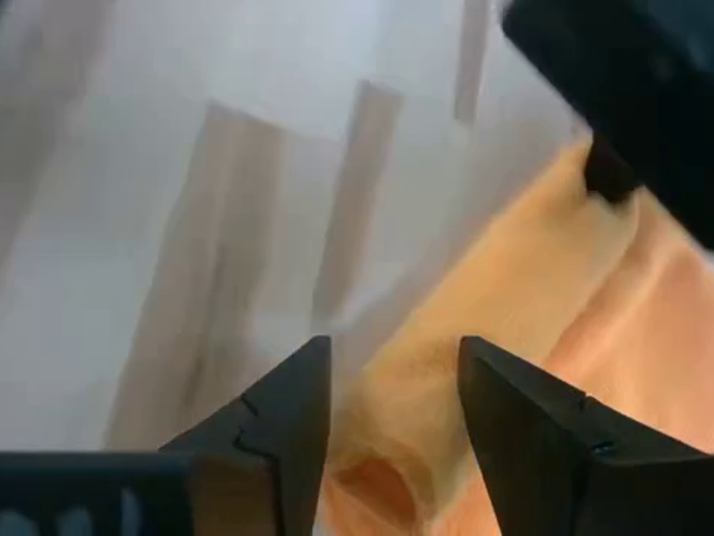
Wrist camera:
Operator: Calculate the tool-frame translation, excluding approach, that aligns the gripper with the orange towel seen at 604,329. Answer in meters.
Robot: right 0.080 m, down 0.024 m
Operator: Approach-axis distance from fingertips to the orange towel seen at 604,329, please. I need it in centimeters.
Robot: approximately 5.7 cm
